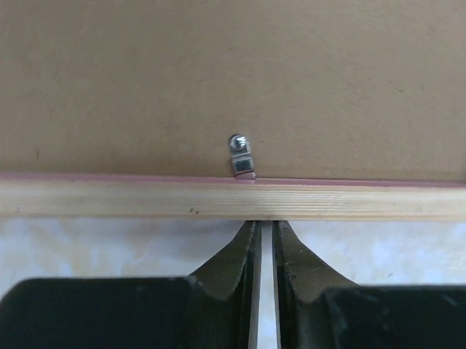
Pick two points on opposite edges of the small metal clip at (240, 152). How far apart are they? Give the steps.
True size ≈ 2.0 cm
Endpoints: (237, 134), (245, 178)
Size in the image = sqrt((245 - 237)^2 + (178 - 134)^2) = 45 px
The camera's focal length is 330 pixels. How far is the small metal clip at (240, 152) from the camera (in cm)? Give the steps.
Depth = focal length * true size / size in the image = 330 * 2.0 / 45 = 14.7 cm
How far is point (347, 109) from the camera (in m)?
0.14
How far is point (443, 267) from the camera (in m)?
0.17
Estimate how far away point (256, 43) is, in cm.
13.1
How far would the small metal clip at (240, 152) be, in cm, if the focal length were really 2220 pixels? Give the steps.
Depth = focal length * true size / size in the image = 2220 * 2.0 / 45 = 98.7 cm
